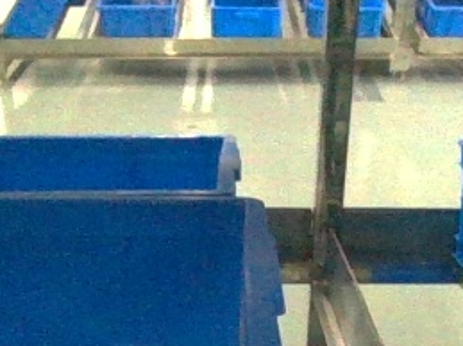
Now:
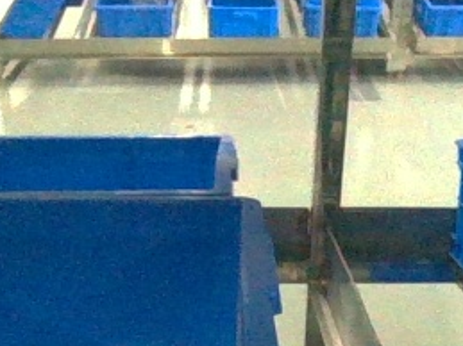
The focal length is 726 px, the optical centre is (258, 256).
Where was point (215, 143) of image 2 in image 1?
[218, 143]
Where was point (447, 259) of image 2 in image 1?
[450, 260]
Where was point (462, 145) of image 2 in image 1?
out of view
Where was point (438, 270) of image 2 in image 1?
[441, 271]
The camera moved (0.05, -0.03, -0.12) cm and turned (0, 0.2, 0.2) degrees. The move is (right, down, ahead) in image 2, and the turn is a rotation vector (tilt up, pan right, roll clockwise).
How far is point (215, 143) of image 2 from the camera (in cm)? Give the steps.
In image 1: (218, 143)
Lens distortion: small
Without the rotation = (218, 143) rotated by (0, -0.2, -0.2) degrees = (215, 143)
Disparity in x = 215 - 215 = 0 px, too small to triangulate
Depth ≈ 94.1 cm
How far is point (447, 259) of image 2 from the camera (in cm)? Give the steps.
In image 1: (450, 260)
Lens distortion: small
Without the rotation = (450, 260) rotated by (0, -0.2, -0.2) degrees = (447, 259)
Disparity in x = 447 - 447 = 0 px, too small to triangulate
Depth ≈ 100.5 cm
